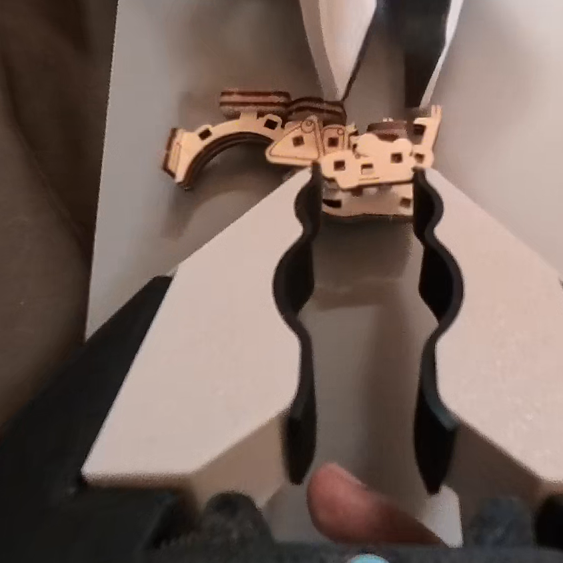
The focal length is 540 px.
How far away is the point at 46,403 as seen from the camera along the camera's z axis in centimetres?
8.0

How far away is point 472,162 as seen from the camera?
174 mm

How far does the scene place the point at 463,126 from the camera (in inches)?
6.93

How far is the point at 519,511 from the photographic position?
2.33 inches

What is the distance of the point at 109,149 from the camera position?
0.678 feet

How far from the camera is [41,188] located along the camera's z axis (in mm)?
206
